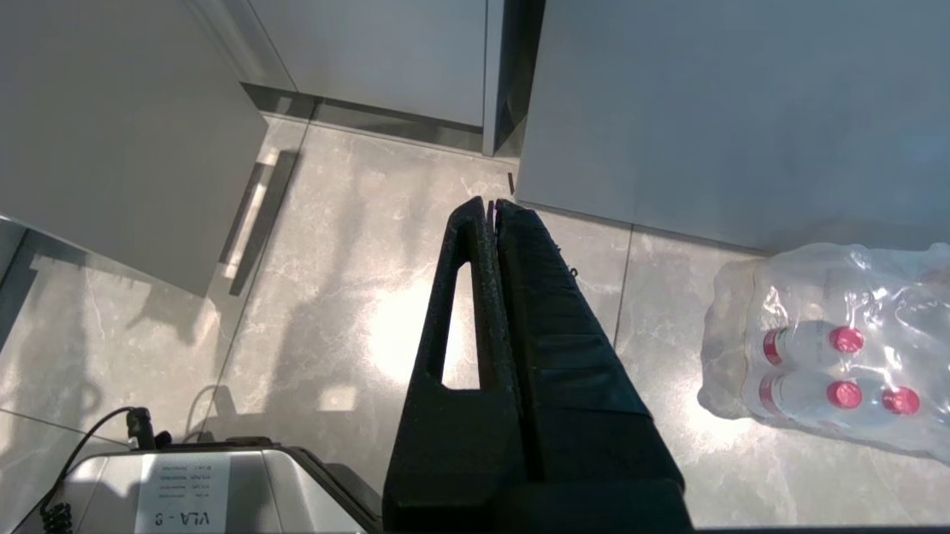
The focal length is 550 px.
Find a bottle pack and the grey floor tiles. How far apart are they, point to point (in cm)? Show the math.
Bottle pack: at (848, 356), depth ≈ 64.2 cm
Grey floor tiles: at (343, 270), depth ≈ 88.2 cm
Difference in the image plane ≈ 65.3 cm
Depth difference = 88.2 − 64.2 = 24.0 cm
Total distance = √(difference in the image plane² + depth difference²) = √(65.3² + 24.0²) = 69.6 cm
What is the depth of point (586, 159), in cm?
69.9
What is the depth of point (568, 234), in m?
0.88
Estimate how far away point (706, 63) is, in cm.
48.0
